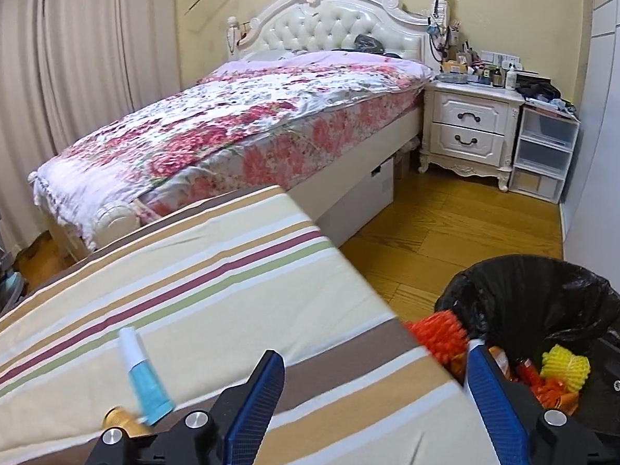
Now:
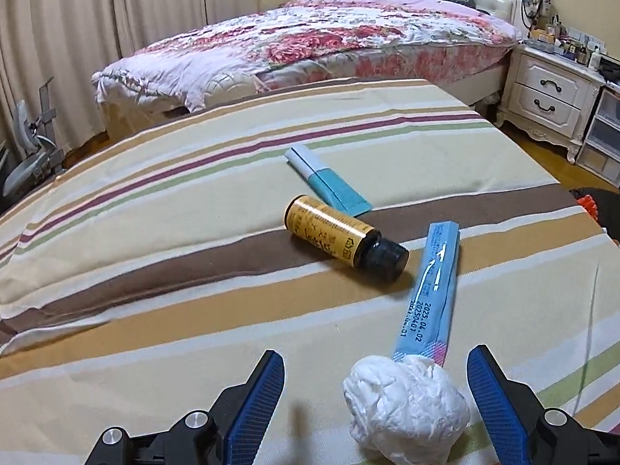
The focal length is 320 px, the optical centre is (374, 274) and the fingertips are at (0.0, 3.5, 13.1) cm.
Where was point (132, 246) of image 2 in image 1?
[33, 432]
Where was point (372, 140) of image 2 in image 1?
[192, 306]
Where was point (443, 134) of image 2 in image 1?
[260, 281]
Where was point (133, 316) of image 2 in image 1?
out of view
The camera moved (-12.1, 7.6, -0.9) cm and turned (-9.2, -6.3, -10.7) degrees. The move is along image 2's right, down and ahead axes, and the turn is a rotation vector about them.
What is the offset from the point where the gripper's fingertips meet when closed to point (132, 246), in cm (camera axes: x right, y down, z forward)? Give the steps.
Match in image 1: (33, 432)
Lens distortion: too large to triangulate
Estimated depth ≈ 17.5 cm
Right of the camera ≈ -17.0 cm
Down from the camera ≈ -1.9 cm
From the fingertips = (right, down, depth) - fingertips = (-17.0, -1.9, 17.5) - (0.0, 3.5, 13.1) = (-17.0, -5.4, 4.4) cm
Between the fingers? no
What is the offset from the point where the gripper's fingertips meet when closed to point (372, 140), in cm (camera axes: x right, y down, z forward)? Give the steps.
Match in image 1: (192, 306)
Lens distortion: too large to triangulate
Estimated depth ≈ 25.1 cm
Right of the camera ≈ -0.2 cm
Down from the camera ≈ -11.2 cm
From the fingertips = (right, down, depth) - fingertips = (-0.2, -11.2, 25.1) - (0.0, 3.5, 13.1) = (-0.2, -14.7, 12.0) cm
Between the fingers? no
